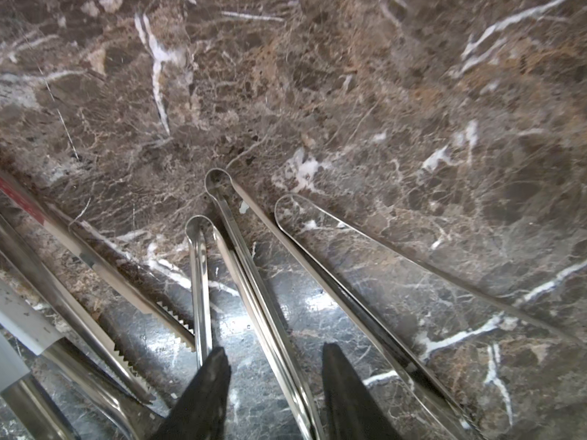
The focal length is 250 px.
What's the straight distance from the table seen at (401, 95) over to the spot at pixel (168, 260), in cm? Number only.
19.3
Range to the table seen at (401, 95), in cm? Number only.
17.1
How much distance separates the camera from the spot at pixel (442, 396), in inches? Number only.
8.0
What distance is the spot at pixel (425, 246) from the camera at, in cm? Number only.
18.6
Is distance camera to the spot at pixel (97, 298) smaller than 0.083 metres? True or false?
false
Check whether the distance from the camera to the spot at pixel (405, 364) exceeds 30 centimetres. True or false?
false
